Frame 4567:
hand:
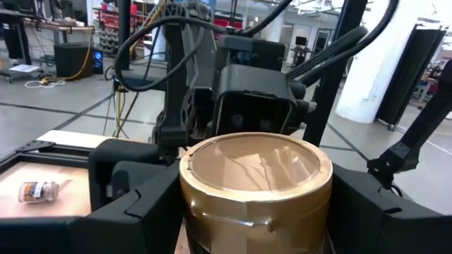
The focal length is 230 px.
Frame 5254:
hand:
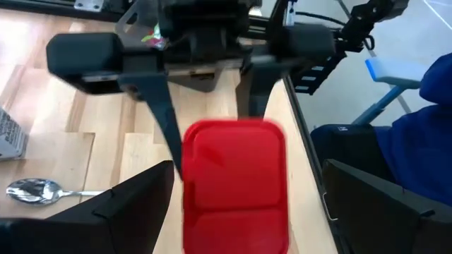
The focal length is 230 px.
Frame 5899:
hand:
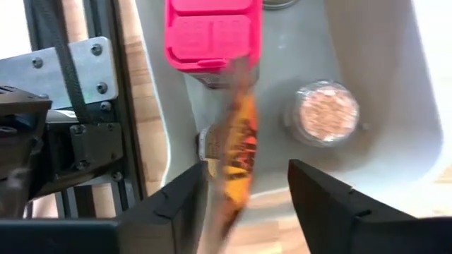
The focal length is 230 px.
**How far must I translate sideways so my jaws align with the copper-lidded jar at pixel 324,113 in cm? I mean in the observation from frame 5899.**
Right: 4.3 cm

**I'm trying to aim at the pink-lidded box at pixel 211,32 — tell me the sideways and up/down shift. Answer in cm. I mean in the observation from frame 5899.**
Left: 1.8 cm; up: 6.2 cm

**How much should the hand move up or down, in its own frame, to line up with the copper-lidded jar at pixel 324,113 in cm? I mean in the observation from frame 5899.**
Up: 2.1 cm

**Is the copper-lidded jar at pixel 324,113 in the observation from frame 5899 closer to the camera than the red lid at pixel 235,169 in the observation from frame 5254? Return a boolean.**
False

